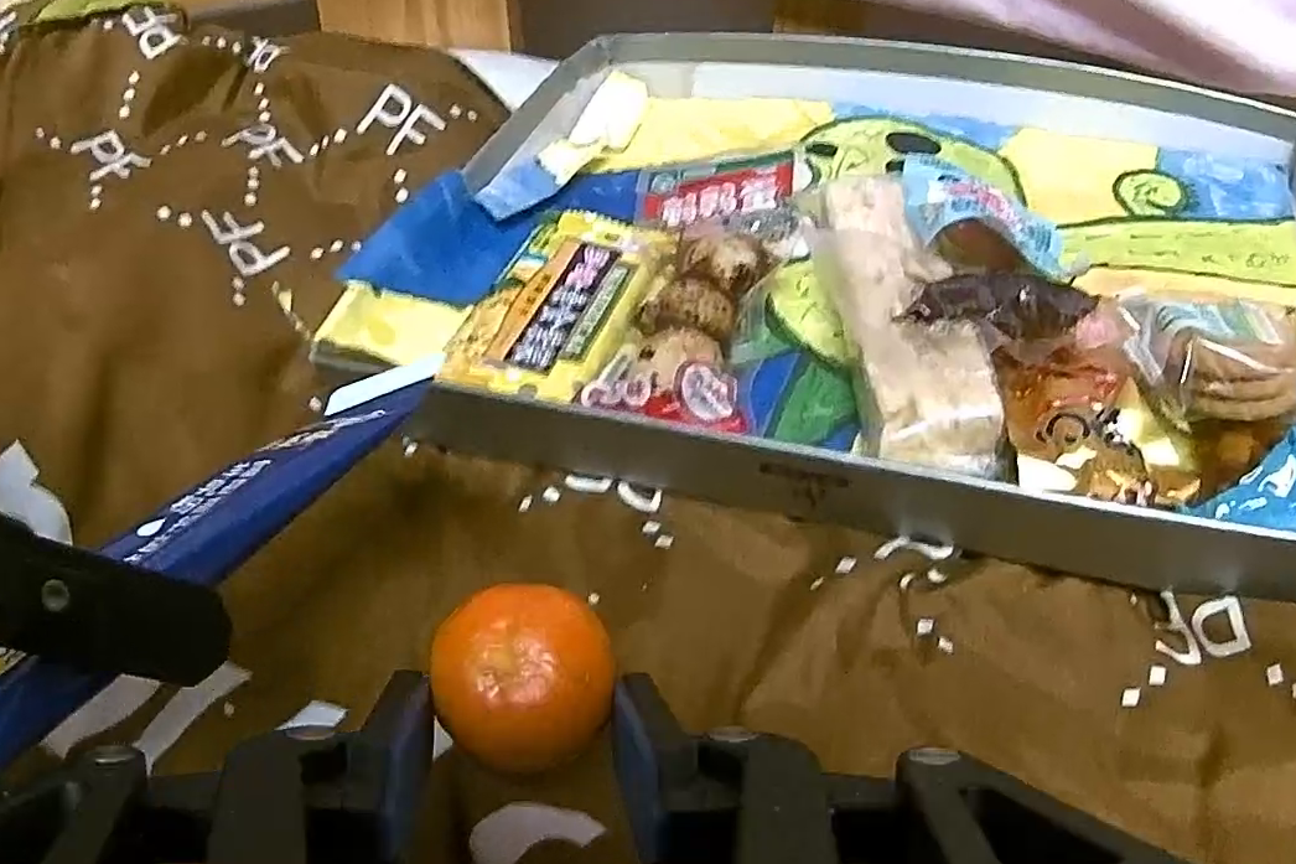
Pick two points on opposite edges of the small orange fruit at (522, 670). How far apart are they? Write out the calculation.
Actual size ≈ 3.0 cm
Endpoints: (522, 584), (522, 772)
Size in the image = 772 - 584 = 188 px
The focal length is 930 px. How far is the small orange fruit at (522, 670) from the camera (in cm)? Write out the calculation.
Distance = focal length · actual size / size in the image = 930 · 3.0 / 188 = 14.8 cm
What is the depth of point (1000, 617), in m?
0.215
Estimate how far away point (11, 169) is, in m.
0.337
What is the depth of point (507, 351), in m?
0.306
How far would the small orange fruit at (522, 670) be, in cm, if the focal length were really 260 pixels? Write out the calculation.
Distance = focal length · actual size / size in the image = 260 · 3.0 / 188 = 4.1 cm
